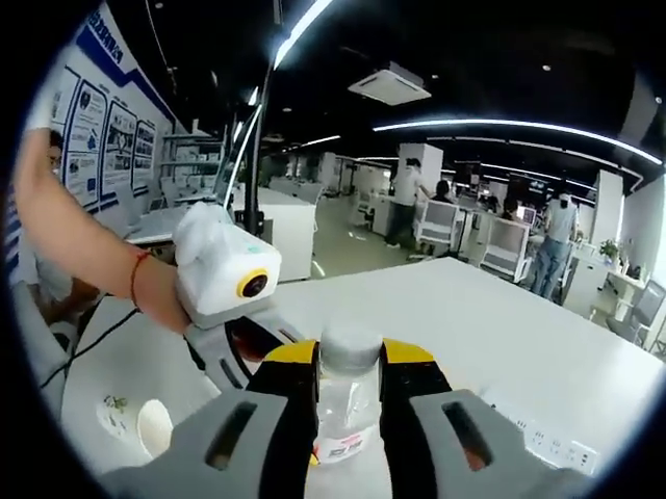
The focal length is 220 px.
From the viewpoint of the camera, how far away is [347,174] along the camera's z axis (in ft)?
17.406

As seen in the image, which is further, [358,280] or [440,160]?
[440,160]

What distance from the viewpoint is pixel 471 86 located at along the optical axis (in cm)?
215.3

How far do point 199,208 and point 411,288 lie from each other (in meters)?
0.534

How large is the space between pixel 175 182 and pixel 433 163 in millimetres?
5987

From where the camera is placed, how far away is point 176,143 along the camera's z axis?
3485 millimetres

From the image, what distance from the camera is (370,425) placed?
0.184m

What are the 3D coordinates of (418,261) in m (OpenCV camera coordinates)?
(1.014, 0.263, 2.882)

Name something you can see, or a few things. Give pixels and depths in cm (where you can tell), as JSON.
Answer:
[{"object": "paper cup", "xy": [154, 426]}, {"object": "power strip", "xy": [547, 443]}, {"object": "cap", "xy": [351, 349], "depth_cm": 10.5}, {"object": "bottle", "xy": [343, 415], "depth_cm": 19.8}, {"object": "desk", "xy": [488, 321], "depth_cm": 40.4}]

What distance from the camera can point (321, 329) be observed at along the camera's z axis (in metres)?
0.361

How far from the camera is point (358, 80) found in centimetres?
253.2

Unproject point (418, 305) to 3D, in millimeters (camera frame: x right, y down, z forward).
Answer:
(171, 145, 471)

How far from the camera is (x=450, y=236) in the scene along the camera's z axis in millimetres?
2431

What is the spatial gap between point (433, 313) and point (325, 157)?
520.1cm

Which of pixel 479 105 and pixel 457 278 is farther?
pixel 479 105

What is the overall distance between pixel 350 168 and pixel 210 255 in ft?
17.991

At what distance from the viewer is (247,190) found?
52.9 centimetres

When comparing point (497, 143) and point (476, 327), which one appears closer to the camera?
point (476, 327)
